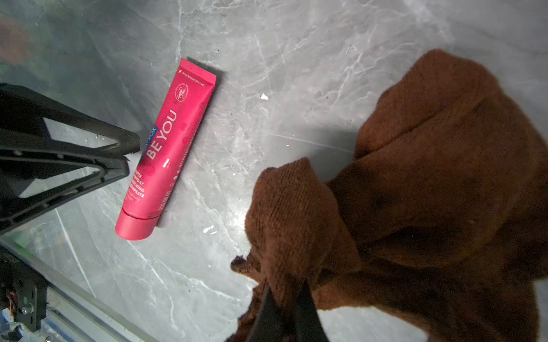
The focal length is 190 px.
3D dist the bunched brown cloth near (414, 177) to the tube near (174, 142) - 16.3 centimetres
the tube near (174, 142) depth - 15.0 centimetres
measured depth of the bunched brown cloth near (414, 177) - 10.2 centimetres
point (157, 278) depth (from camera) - 19.2 centimetres
